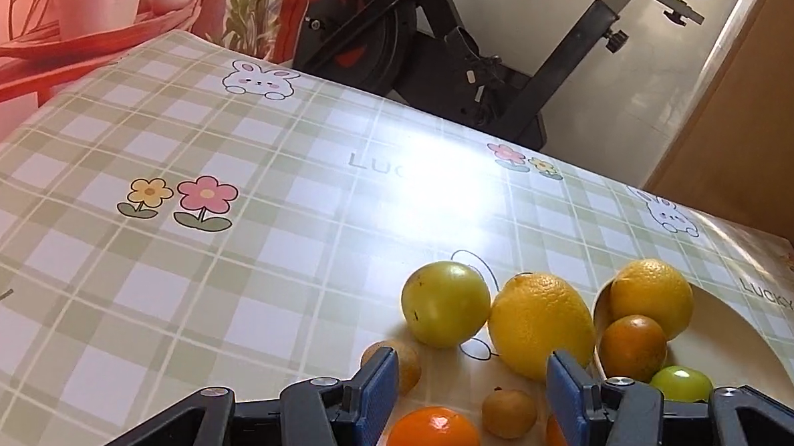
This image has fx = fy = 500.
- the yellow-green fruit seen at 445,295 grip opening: 4.7 cm.
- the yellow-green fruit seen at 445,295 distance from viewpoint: 25.1 cm.
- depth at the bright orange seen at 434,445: 19.1 cm.
